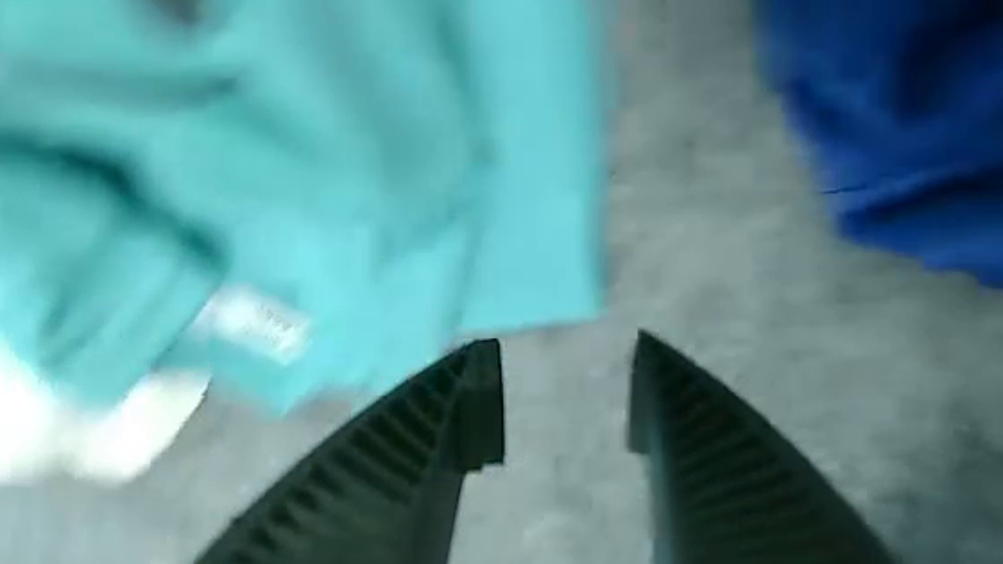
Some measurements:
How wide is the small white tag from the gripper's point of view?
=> Approximately 1.6 centimetres.
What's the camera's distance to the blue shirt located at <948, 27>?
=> I'd estimate 20.6 centimetres.
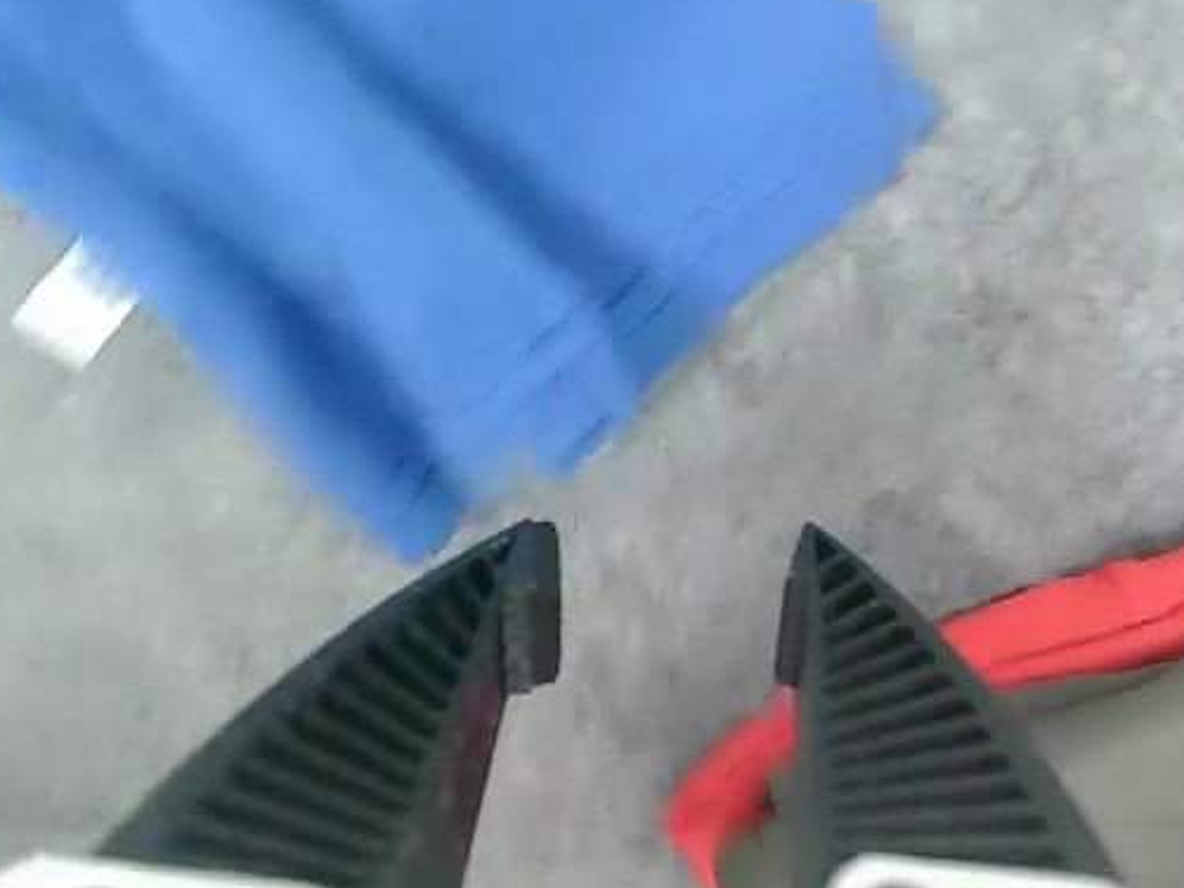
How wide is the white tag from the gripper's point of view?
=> Approximately 1.9 centimetres.
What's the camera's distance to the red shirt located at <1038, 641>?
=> I'd estimate 24.8 centimetres.
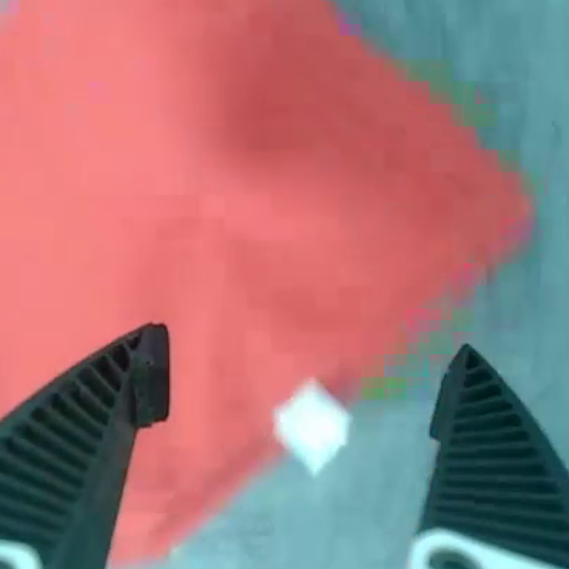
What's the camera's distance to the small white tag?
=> I'd estimate 20.3 centimetres.
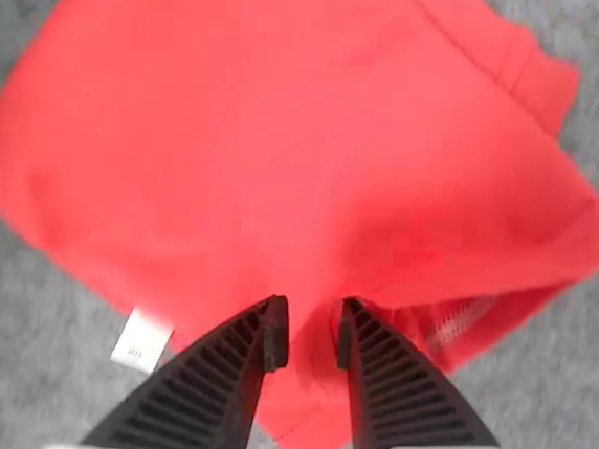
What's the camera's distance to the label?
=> I'd estimate 18.1 centimetres.
